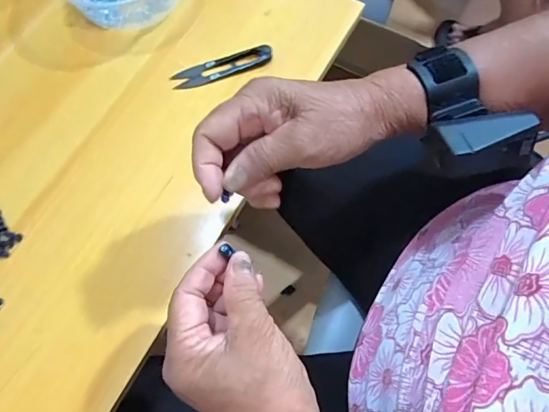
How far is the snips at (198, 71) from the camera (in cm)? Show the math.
Endpoints: (171, 80), (271, 48)
True span ≈ 10.5 cm
Apparent span = √((271 − 171)² + (80 − 48)²) = 105 px
Focal length ≈ 420 px
Distance = focal length × true span ÷ apparent span = 420 × 10.5 ÷ 105 = 42.0 cm
